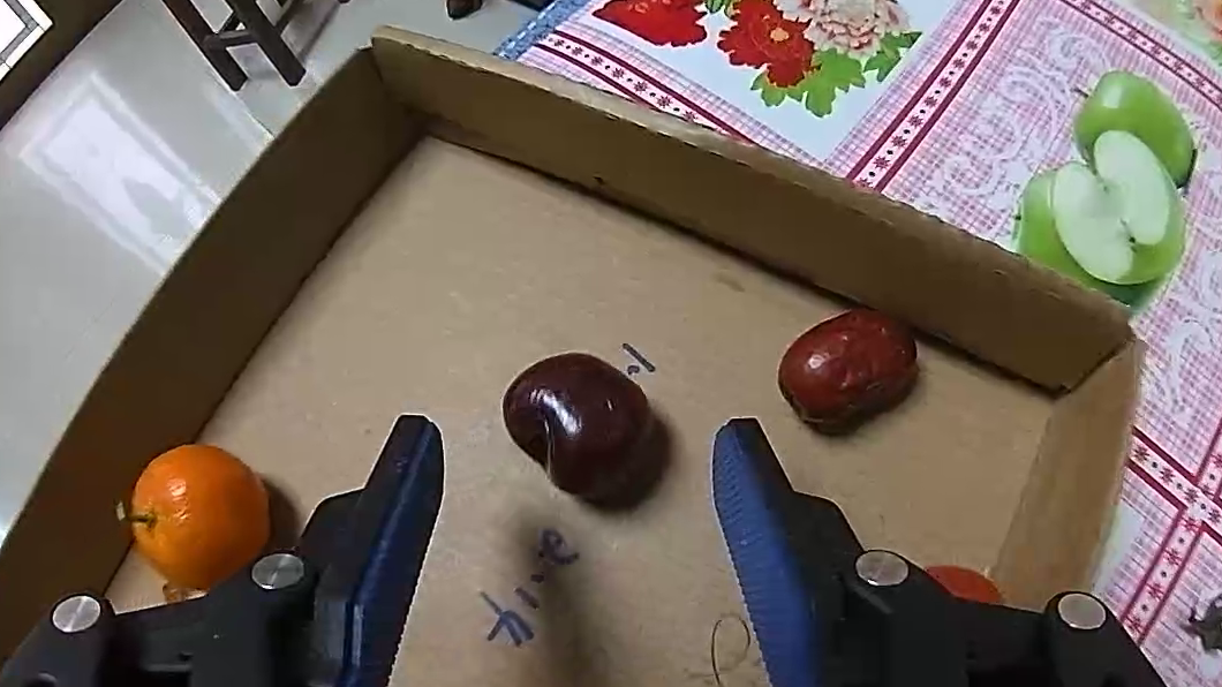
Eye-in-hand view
Question: Give me the range from the camera to the dark red fruit at [581, 428]. (Unit: cm) Leave out the unit.
Answer: 13.3

Question: Taking depth into account, what's the distance between the fruit-print tablecloth at [1132, 13] and the dark red fruit at [581, 428]? (Unit: cm) Leave out the unit.
Answer: 22.1

Question: 1.3 cm of clearance, enough for the dark red fruit at [581, 428]?
Answer: No.

